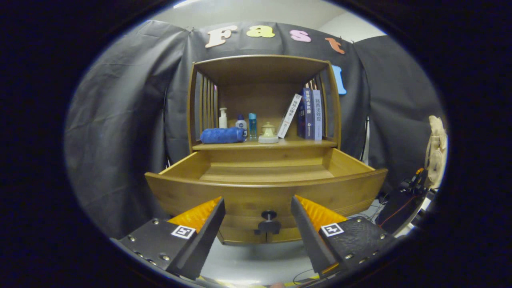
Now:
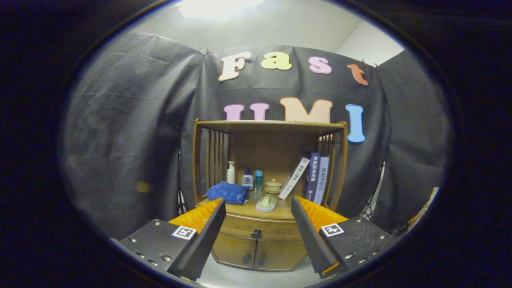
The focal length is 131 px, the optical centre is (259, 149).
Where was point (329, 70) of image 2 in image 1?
[308, 40]
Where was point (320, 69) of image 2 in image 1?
[300, 38]
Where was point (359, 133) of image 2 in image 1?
[341, 86]
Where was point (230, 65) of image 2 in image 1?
[217, 35]
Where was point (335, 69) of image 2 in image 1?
[314, 39]
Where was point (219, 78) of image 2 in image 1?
[206, 46]
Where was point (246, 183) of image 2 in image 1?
[240, 127]
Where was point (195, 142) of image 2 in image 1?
[192, 78]
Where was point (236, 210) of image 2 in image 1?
[237, 145]
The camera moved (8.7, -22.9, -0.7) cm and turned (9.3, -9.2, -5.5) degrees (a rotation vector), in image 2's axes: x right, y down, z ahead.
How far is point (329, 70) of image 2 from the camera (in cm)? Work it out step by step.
Match in image 1: (308, 40)
Lens distortion: too large to triangulate
Depth by eye ≈ 72.3 cm
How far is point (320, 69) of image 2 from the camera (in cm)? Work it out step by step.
Match in image 1: (300, 38)
Lens distortion: too large to triangulate
Depth by eye ≈ 73.1 cm
